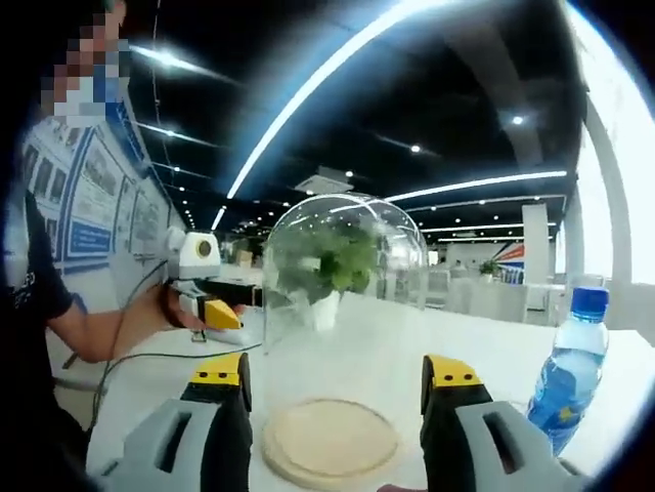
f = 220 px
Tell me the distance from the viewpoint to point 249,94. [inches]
That's 77 inches.
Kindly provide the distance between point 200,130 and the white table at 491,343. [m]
That's roughly 3.91 meters.
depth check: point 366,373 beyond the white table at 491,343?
no
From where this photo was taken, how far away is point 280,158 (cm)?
Depth: 351 centimeters.
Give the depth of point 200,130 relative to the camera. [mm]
Roughly 2473 millimeters from the viewpoint.
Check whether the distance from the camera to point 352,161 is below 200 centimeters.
no
